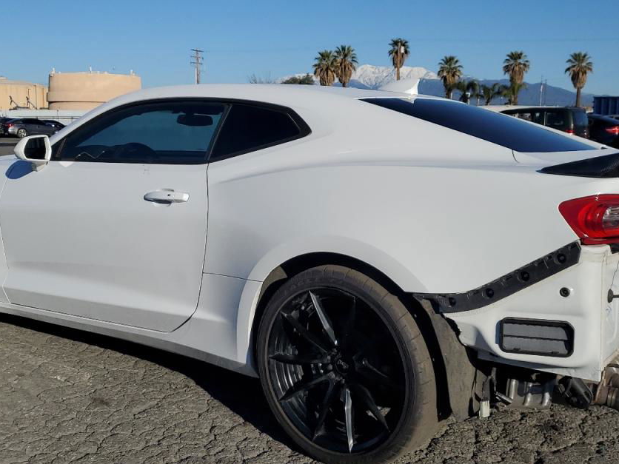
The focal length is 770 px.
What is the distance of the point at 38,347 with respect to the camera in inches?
177

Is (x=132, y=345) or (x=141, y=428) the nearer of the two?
(x=141, y=428)

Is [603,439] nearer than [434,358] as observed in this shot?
No

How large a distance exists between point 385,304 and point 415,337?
0.52 feet

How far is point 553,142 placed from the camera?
351cm

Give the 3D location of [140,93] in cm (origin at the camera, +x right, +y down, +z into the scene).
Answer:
(-88, -72, 400)

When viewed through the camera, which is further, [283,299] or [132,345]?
[132,345]

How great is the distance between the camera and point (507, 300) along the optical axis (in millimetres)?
2637

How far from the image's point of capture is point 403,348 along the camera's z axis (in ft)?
9.23

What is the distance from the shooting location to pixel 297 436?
10.4ft

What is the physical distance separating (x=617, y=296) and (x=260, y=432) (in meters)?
1.63

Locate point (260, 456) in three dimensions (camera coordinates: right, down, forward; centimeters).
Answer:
(-20, 93, 319)

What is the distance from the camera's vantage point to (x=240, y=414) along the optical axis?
3609 millimetres

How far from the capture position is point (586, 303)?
2533mm

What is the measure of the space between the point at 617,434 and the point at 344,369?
1335 millimetres

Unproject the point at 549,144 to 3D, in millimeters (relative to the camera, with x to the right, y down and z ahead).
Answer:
(1049, -383, 3413)

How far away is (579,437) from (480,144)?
1.38 m

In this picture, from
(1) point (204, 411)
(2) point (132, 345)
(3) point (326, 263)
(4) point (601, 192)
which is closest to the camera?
(4) point (601, 192)

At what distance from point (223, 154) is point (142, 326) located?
3.05 ft

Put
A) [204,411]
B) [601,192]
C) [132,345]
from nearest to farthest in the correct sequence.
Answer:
[601,192] < [204,411] < [132,345]

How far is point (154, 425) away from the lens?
11.4 ft

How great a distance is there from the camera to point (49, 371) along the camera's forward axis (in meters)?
4.11

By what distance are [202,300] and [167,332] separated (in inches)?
11.7
